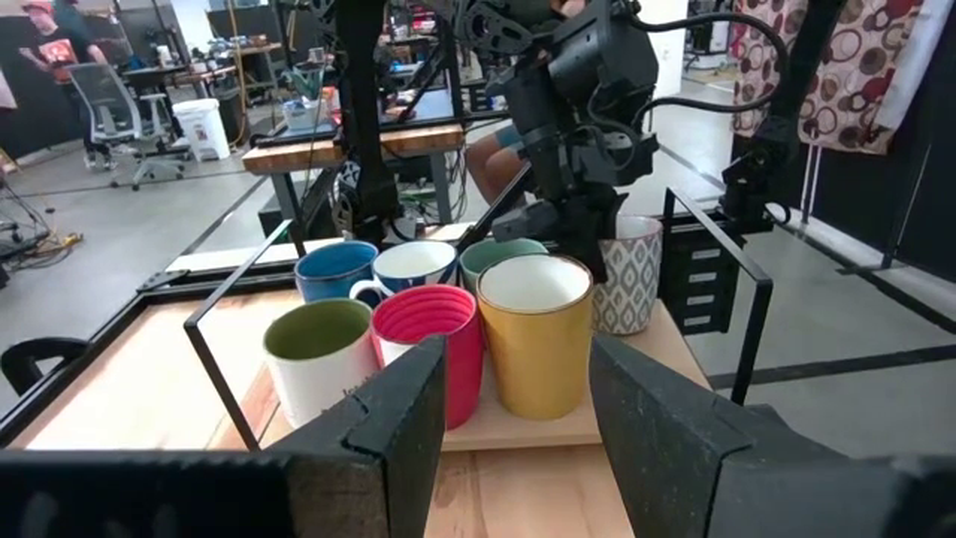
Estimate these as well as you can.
<question>If this photo were mirrored by mistake, on which side of the blue mug at pixel column 326, row 281 would the grey-patterned mug at pixel column 625, row 296 appear, left or right?</question>
<answer>left</answer>
<question>If this photo were rotated 180 degrees, which side would the blue mug at pixel column 326, row 281 be on, right or left?</question>
<answer>right</answer>
<question>To come at the grey-patterned mug at pixel column 625, row 296 from its side facing away from the gripper, should you approach it from its right or left, in the camera's view?</question>
<answer>right</answer>
